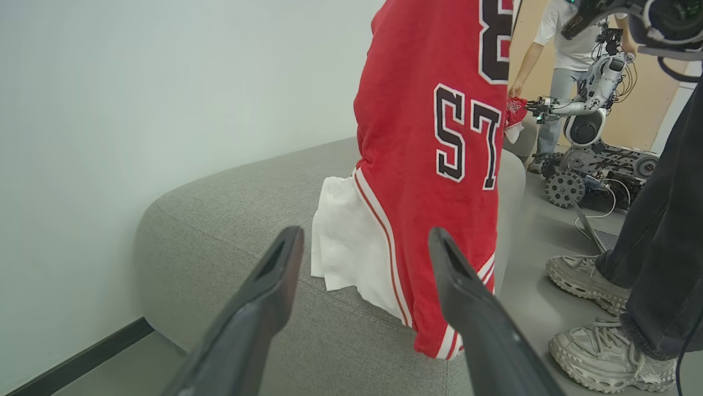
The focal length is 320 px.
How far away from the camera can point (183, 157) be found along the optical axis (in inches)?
23.35

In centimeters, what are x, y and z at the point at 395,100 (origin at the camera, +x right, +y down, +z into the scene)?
(3.6, -7.8, 25.6)

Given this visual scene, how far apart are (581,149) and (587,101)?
247 millimetres

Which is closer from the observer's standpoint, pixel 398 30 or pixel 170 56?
pixel 398 30

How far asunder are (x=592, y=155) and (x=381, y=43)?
5.902 ft

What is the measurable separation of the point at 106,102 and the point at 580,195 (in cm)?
184.8

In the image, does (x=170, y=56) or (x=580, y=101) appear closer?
(x=170, y=56)

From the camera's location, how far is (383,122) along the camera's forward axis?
0.872 ft

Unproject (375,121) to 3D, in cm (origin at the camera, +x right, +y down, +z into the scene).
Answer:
(2.1, -6.4, 26.8)

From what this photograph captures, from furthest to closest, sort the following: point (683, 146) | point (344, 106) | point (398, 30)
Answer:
point (344, 106), point (683, 146), point (398, 30)

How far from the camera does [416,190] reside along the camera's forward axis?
0.244 metres

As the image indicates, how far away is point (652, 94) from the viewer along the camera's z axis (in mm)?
2184

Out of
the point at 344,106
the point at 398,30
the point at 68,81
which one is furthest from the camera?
the point at 344,106

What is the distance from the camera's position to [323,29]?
800mm

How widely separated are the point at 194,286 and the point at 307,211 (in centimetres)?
19.3

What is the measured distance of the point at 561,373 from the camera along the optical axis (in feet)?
2.073

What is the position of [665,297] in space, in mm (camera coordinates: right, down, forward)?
(607, 190, 537)

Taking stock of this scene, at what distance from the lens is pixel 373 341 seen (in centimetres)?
32.8

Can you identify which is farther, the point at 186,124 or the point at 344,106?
the point at 344,106

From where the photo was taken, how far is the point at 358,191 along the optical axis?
30.1 cm

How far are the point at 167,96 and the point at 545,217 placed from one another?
1.555 m

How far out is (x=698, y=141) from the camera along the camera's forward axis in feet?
1.611

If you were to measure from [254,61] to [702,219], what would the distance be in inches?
34.47
